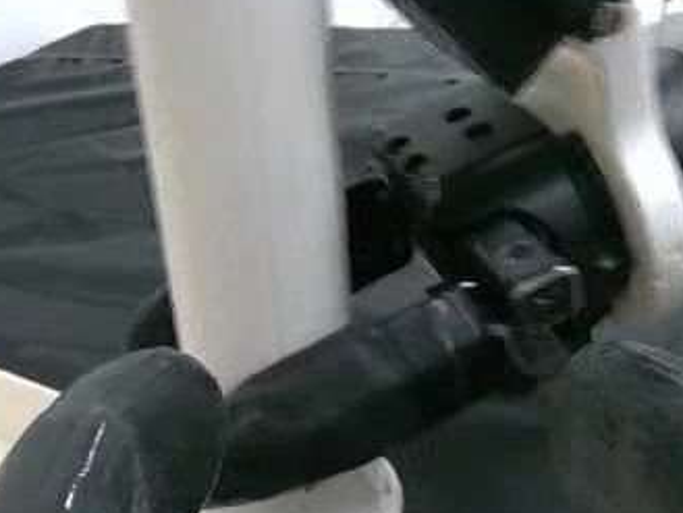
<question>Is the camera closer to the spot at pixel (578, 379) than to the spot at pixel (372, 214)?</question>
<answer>yep</answer>
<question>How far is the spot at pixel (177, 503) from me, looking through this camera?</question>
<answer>8.5 cm</answer>
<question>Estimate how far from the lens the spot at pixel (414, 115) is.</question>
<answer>20.3 cm</answer>
